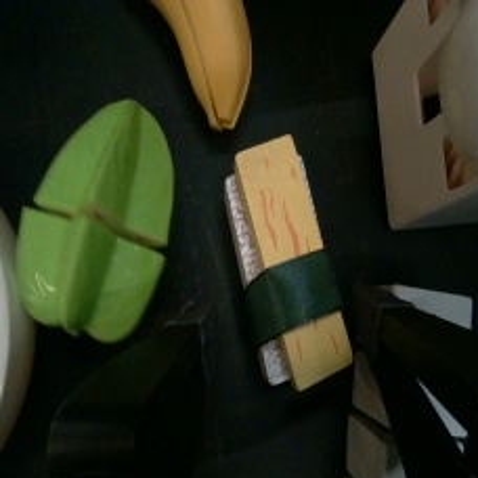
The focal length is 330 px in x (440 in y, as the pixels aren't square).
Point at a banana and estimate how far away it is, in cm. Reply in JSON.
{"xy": [210, 63], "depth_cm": 13.0}
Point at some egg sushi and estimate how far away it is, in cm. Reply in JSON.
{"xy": [284, 263], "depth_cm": 12.7}
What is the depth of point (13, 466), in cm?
13.2
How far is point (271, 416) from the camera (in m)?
0.150
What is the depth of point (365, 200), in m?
0.167
